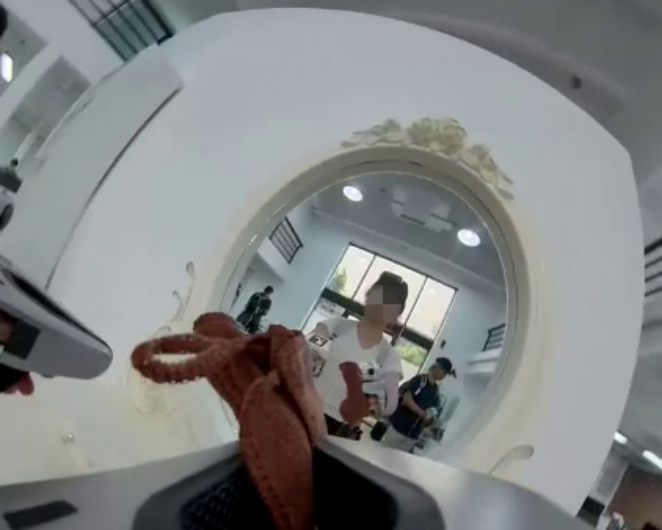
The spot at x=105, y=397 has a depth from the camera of 30.7 cm.
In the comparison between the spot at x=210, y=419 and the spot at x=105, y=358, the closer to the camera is the spot at x=105, y=358.
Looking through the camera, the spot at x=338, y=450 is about 7.4 cm away.
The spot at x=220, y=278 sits 36.8 cm from the camera.
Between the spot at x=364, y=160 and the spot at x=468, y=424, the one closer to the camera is the spot at x=468, y=424.
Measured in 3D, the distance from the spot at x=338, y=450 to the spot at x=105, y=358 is 14.9 cm.
